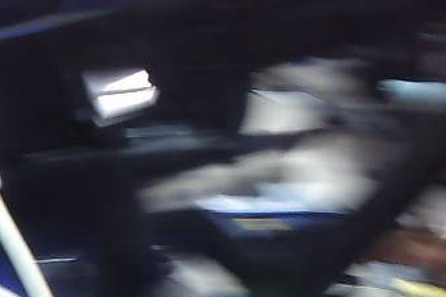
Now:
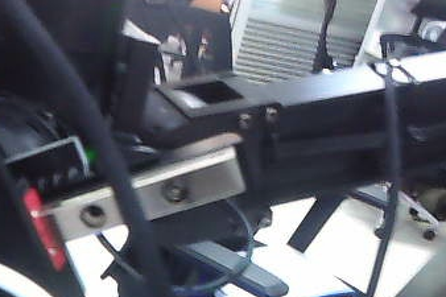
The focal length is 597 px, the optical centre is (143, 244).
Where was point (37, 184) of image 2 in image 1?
moved
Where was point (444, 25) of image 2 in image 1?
out of view
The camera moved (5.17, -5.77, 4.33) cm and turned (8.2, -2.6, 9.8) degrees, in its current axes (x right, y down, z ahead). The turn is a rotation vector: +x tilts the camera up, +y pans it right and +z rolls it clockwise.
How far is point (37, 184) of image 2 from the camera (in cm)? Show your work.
Same point in image 1: it moved, so can't triangulate
Depth ≈ 13.7 cm
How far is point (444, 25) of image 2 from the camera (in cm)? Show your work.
Same point in image 1: out of view, so can't triangulate
Depth ≈ 336.6 cm
